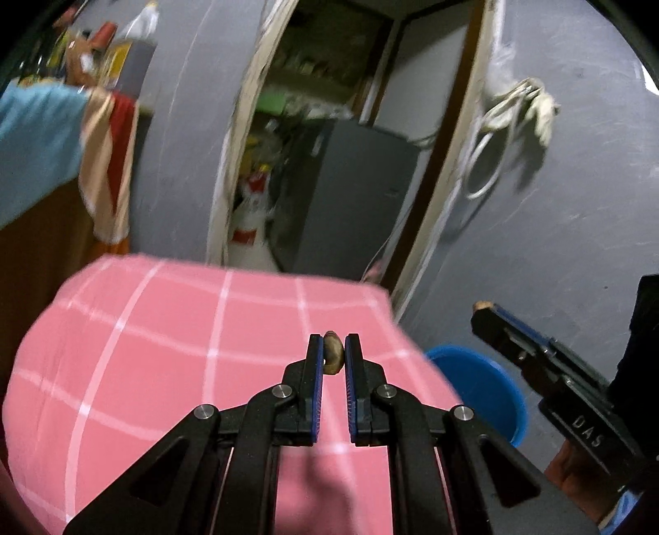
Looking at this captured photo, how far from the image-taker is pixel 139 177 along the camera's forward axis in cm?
45.7

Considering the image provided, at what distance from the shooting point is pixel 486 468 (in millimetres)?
41

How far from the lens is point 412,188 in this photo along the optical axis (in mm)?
1172

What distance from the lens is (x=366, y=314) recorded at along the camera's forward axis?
347 mm

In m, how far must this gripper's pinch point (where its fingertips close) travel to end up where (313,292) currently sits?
0.250

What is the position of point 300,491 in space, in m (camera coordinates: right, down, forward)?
(-0.022, 0.152, 0.130)

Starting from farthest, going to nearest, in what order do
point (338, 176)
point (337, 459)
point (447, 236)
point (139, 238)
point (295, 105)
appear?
point (295, 105) → point (338, 176) → point (447, 236) → point (139, 238) → point (337, 459)

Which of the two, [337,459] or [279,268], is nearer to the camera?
[337,459]

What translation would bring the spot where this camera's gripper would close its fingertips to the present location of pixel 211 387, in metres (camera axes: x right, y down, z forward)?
(-0.106, 0.063, 0.060)

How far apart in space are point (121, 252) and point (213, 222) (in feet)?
0.887

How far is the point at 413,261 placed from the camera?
952mm

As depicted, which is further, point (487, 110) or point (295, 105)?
point (295, 105)

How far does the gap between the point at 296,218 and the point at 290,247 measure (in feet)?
0.493

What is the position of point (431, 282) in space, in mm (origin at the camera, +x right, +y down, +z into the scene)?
(418, 21, 998)

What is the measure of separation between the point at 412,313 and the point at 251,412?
1.084 metres

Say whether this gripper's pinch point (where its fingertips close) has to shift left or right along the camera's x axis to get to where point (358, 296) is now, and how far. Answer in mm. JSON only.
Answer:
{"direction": "right", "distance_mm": 42}

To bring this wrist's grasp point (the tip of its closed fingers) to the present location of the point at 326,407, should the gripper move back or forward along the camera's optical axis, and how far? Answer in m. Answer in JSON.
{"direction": "forward", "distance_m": 0.078}

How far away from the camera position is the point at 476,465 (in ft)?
0.138

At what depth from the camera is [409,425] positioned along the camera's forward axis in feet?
0.204

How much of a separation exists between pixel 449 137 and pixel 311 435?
996 millimetres

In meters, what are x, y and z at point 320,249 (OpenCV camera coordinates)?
(-0.052, -0.131, 1.183)

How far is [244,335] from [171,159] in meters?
0.504

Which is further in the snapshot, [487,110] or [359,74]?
[359,74]

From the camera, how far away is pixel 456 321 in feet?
2.880

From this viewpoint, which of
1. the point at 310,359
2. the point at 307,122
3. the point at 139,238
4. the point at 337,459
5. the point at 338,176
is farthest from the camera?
the point at 307,122

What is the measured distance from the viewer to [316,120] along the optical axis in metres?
1.026
